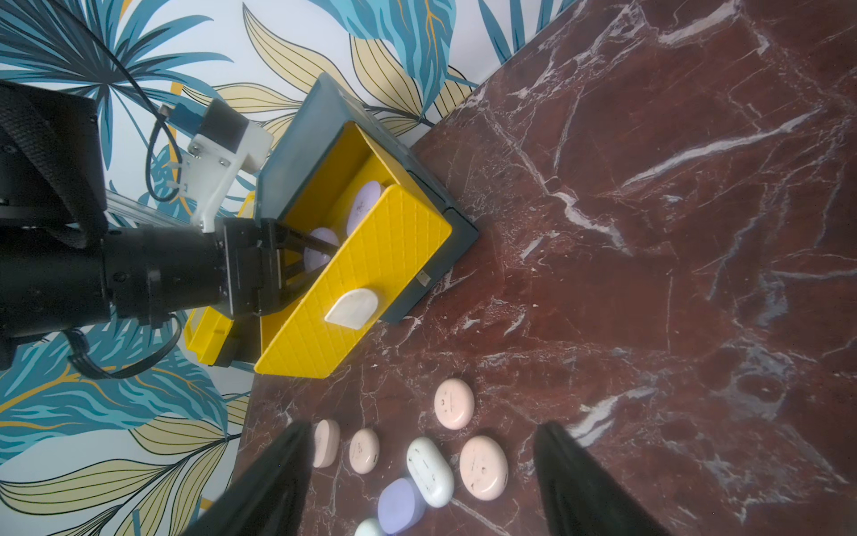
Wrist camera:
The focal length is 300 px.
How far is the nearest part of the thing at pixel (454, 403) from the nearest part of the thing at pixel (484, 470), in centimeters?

2

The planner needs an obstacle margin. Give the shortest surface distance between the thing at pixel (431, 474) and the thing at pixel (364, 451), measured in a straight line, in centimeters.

7

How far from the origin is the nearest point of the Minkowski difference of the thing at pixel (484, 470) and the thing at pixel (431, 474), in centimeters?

2

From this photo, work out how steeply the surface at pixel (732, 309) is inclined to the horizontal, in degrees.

0

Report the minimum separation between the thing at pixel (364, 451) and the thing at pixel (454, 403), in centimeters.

11

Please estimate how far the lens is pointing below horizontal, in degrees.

42

